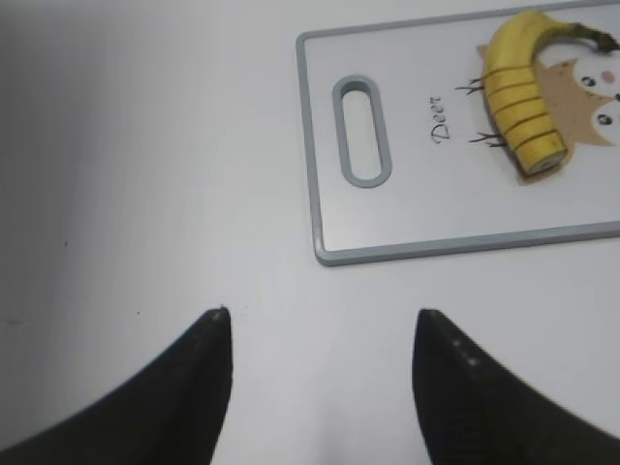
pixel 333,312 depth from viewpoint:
334 mm.
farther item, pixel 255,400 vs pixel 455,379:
Pixel 255,400.
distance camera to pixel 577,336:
321 mm.
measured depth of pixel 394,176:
372 mm.
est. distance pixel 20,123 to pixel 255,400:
313 mm.
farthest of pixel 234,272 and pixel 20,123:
Pixel 20,123.
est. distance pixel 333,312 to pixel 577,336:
163 mm.
